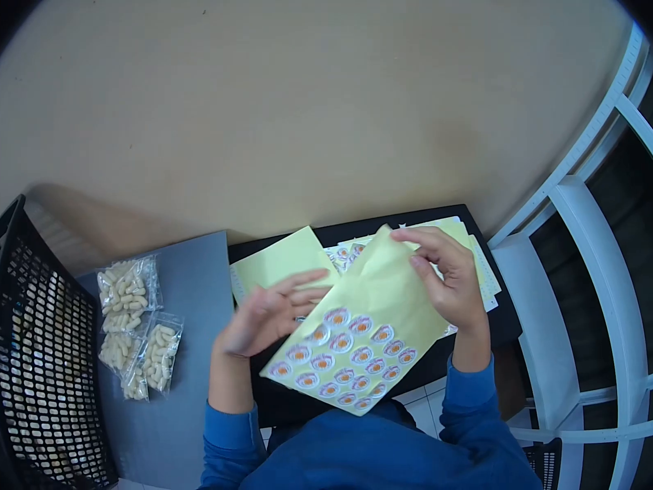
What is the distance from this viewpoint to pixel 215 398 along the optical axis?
23.6 centimetres

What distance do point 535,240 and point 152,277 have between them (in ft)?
4.65

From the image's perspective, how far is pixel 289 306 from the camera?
0.27 meters

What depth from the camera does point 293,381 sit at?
10.13 inches

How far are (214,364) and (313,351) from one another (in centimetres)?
11.4

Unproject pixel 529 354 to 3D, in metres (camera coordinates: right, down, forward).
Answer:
(0.820, 0.427, 0.689)

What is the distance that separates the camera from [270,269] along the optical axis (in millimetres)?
506

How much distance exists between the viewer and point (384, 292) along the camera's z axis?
0.25 m

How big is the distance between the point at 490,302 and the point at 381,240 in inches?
17.49

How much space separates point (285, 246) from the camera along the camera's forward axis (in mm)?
533

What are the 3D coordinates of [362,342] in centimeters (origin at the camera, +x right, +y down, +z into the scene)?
(4.0, 10.8, 26.5)

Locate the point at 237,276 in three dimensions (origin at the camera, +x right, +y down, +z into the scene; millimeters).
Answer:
(-189, 65, 507)

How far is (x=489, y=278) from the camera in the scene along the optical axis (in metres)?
0.53

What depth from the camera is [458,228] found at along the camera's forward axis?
569mm

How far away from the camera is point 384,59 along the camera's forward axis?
1.769ft

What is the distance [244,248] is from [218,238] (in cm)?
7.8
